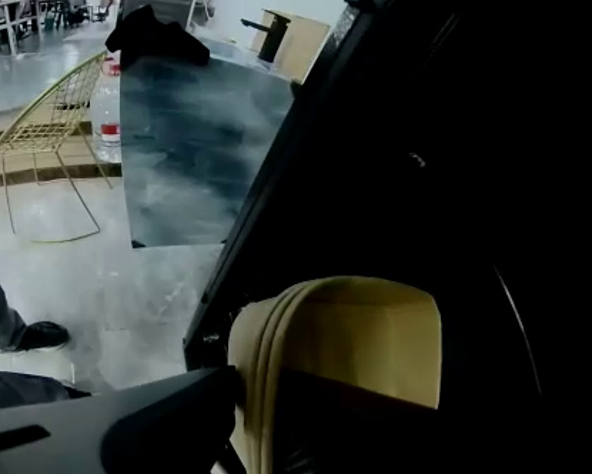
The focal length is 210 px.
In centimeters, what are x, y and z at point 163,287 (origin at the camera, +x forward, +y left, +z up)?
(78.4, 55.9, -20.7)

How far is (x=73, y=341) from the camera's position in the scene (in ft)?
1.535

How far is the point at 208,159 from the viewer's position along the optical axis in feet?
2.131

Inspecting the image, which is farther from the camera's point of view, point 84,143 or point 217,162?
point 84,143

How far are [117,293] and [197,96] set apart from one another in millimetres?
776

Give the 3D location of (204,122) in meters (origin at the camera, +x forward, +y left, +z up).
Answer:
(0.545, 0.241, 0.331)

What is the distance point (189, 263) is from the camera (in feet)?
2.986

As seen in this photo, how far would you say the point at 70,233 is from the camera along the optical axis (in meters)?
0.664

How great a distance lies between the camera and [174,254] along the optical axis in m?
0.896

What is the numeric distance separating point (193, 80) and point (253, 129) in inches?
9.07

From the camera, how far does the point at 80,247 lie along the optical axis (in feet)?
2.171

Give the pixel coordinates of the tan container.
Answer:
(341,350)

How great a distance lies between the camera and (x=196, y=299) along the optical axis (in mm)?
834

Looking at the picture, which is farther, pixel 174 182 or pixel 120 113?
pixel 174 182

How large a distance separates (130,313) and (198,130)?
0.717 meters

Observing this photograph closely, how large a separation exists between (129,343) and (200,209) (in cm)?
60.4

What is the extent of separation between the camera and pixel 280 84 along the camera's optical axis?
555 millimetres

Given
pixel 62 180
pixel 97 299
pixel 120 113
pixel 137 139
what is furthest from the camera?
pixel 62 180
